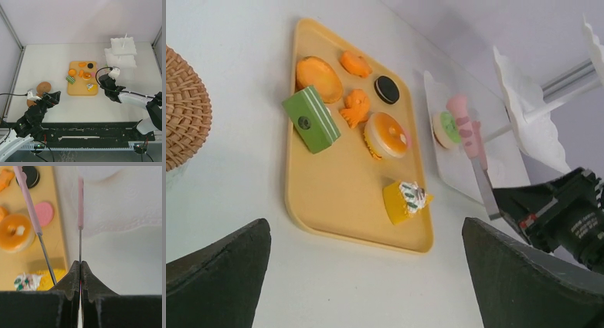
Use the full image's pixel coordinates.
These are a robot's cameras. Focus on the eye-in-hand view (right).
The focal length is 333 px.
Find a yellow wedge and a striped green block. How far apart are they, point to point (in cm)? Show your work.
Yellow wedge: at (400, 203), depth ≈ 40.5 cm
Striped green block: at (311, 119), depth ≈ 35.1 cm
Offset across the image ≈ 13.6 cm
Depth offset = 40.5 − 35.1 = 5.4 cm
Straight-line distance = √(offset across the image² + depth offset²) = √(13.6² + 5.4²) = 14.6 cm
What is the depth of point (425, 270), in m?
0.432
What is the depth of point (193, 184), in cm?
27.2
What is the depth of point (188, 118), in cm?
19.3
